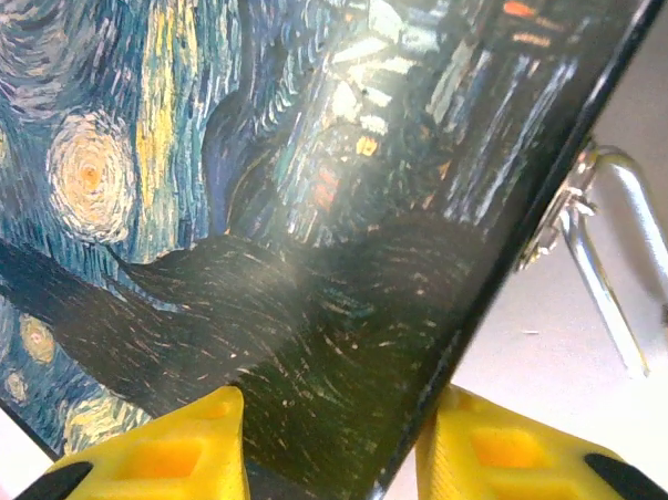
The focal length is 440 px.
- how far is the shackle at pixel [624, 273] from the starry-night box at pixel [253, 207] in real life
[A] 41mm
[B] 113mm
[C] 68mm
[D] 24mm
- [B] 113mm
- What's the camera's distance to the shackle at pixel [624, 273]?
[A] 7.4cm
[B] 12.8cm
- [B] 12.8cm
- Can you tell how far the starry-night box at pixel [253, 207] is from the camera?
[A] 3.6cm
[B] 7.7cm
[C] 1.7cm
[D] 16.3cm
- [B] 7.7cm
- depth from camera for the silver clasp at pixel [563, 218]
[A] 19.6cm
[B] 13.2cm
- [B] 13.2cm
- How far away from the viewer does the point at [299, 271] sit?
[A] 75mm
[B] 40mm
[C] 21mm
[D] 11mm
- [A] 75mm
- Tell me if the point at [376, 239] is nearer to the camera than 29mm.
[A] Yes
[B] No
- [B] No
